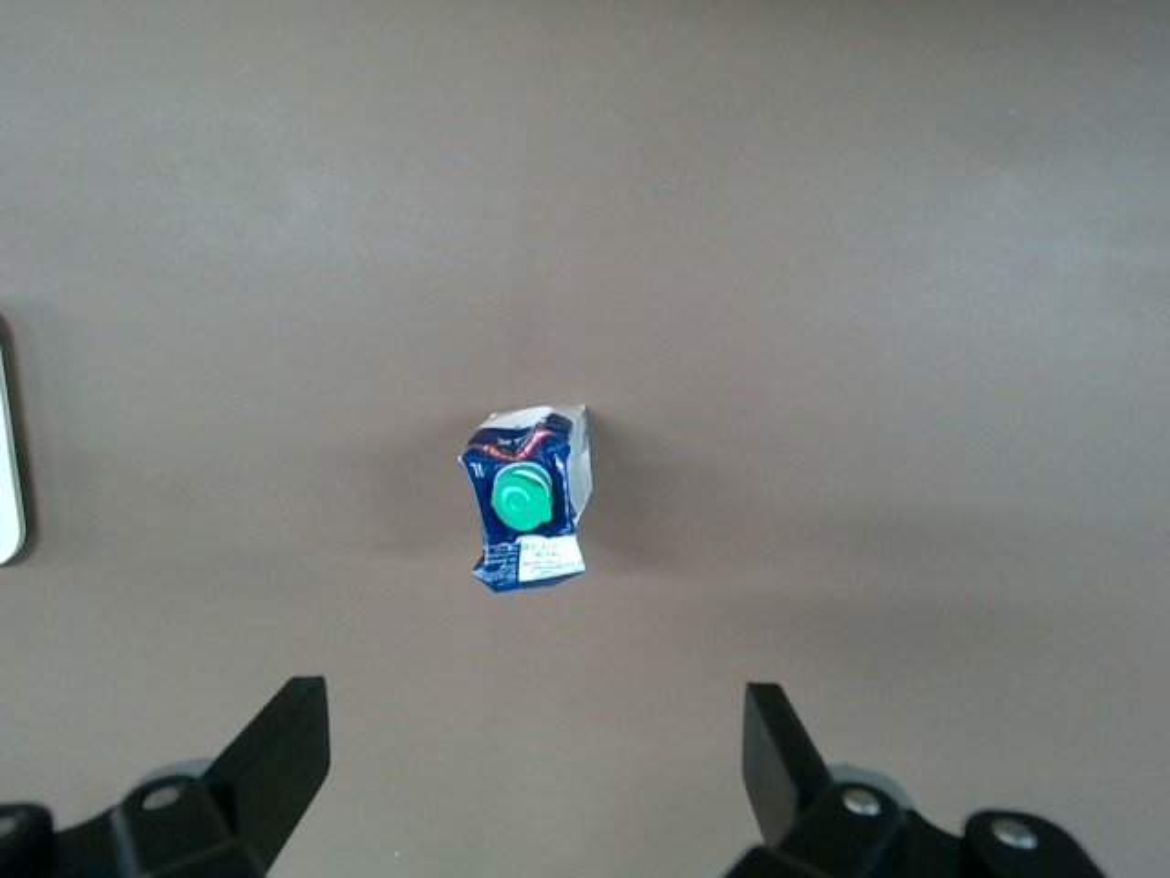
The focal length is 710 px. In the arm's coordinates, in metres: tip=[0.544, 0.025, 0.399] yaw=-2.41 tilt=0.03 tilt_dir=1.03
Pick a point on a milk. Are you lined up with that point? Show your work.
Milk: at (527, 496)
Spot straight below the gripper: (577, 508)
Offset right in the image ≈ -0.024 m
Offset up in the image ≈ 0.009 m
Image right, in the arm's axes = (cos(yaw), sin(yaw)) = (cos(-2.41), sin(-2.41)) = (-0.744, -0.668)
Image up, in the arm's axes = (-sin(yaw), cos(yaw)) = (0.668, -0.744)
Move = offset right · image right + offset up · image up = -0.024 · (-0.744, -0.668) + 0.009 · (0.668, -0.744) = (0.024, 0.009) m
Goal = tip + move = (0.544, 0.025) + (0.024, 0.009) = (0.568, 0.034) m
Length of the move = √(0.024² + 0.009²) = 0.026 m
Lined up (within 0.02 m)? 0.026 ≥ 0.02, so no
